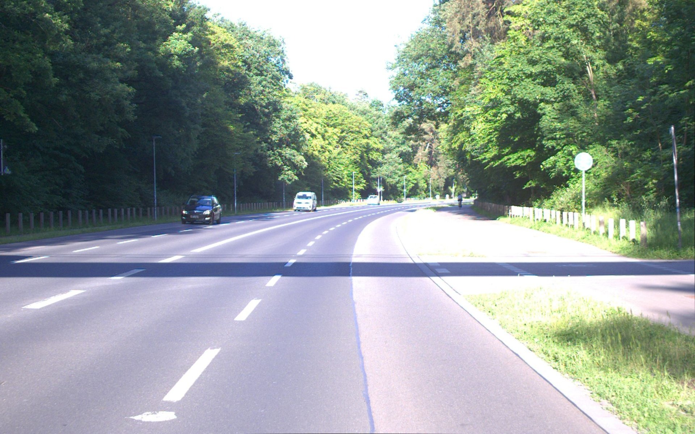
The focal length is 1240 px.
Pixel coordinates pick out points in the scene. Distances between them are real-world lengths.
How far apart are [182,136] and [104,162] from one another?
16.8ft

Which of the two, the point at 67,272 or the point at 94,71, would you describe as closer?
the point at 67,272

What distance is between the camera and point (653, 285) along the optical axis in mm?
21850

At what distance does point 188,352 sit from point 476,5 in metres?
63.1

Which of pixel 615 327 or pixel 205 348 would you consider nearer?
pixel 205 348

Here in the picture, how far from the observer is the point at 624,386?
9919 millimetres

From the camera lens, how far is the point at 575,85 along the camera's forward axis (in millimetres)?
56305

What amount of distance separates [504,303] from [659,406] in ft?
29.0

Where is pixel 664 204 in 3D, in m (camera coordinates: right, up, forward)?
(9.91, 0.25, 38.50)

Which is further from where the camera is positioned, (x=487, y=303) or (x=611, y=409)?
(x=487, y=303)

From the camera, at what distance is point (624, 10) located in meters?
67.6

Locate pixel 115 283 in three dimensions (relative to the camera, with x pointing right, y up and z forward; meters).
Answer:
(-3.93, -1.21, 21.24)

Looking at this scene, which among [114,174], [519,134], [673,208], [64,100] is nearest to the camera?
[673,208]

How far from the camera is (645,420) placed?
854 cm

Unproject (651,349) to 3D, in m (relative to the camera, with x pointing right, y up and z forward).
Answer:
(2.85, -1.27, 11.51)

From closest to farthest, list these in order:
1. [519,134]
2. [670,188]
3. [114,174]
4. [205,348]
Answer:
1. [205,348]
2. [670,188]
3. [519,134]
4. [114,174]

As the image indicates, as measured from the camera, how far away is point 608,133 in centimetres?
5232

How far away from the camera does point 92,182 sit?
222ft

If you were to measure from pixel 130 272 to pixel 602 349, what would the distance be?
13795 mm

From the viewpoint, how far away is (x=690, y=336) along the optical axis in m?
12.9

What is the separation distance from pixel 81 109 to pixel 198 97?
17808 millimetres

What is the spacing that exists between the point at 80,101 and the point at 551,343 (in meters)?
45.0

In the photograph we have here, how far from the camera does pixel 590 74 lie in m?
61.9
